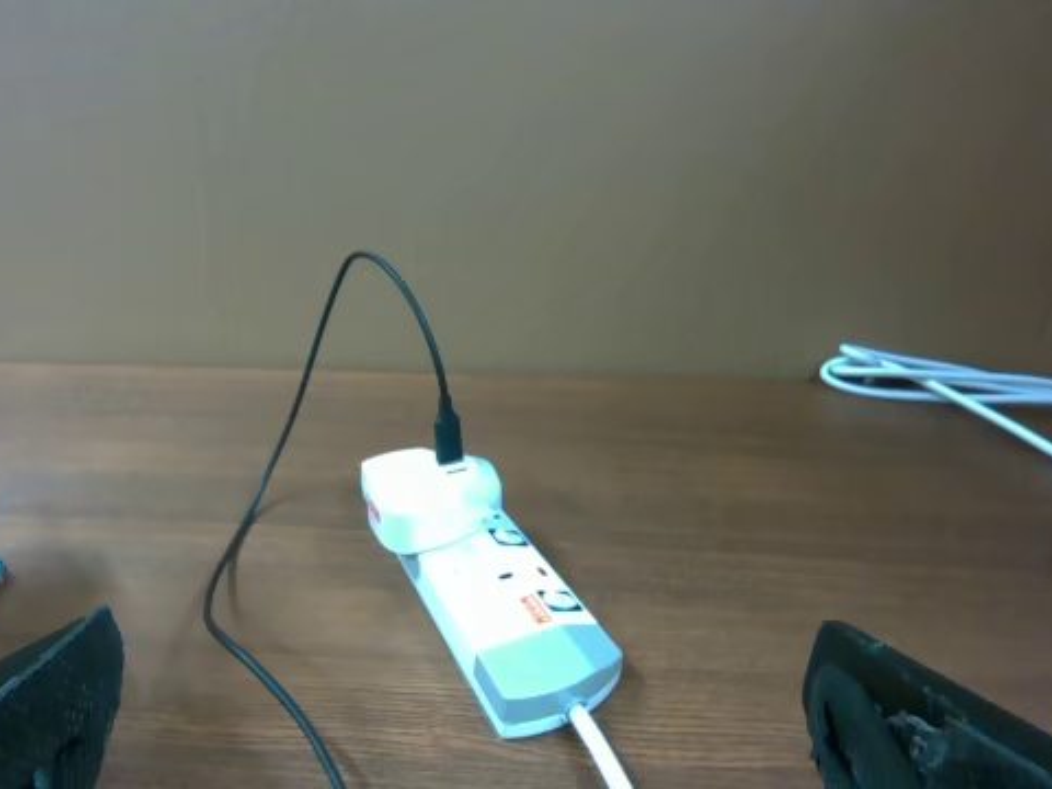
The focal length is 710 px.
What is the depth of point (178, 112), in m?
0.562
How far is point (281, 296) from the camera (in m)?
0.626
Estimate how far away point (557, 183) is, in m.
0.579
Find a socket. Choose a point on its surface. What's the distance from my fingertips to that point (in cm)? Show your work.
Where the fingertips would meet: pixel (462, 653), depth ≈ 9.5 cm
Socket: pixel (483, 581), depth ≈ 35.0 cm
Ahead = object depth - fingertip depth = 35.0 - 9.5 = 25.5 cm
Right of the fingertips ≈ 1.0 cm
Down from the fingertips ≈ 5.9 cm
Distance = √(ahead² + right² + down²) = √(25.5² + 1.0² + 5.9²) = 26.2 cm
